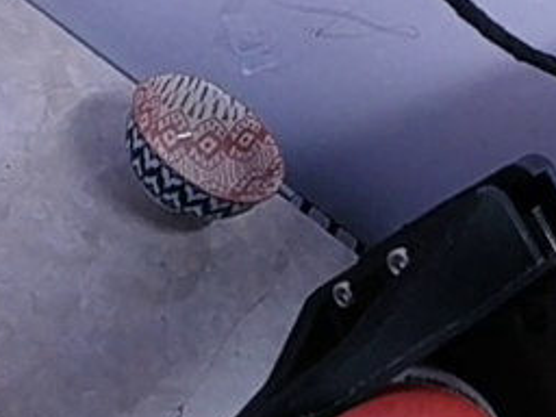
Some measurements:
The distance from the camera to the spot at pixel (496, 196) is 15.7 centimeters.
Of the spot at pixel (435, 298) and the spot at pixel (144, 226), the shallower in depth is the spot at pixel (435, 298).
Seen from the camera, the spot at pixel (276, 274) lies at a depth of 54.1 centimeters.
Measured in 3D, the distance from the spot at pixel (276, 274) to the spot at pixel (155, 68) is 25.4 centimeters.
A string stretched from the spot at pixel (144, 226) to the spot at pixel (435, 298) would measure 37.2 centimeters.
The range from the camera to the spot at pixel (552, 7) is 56.7 centimeters.
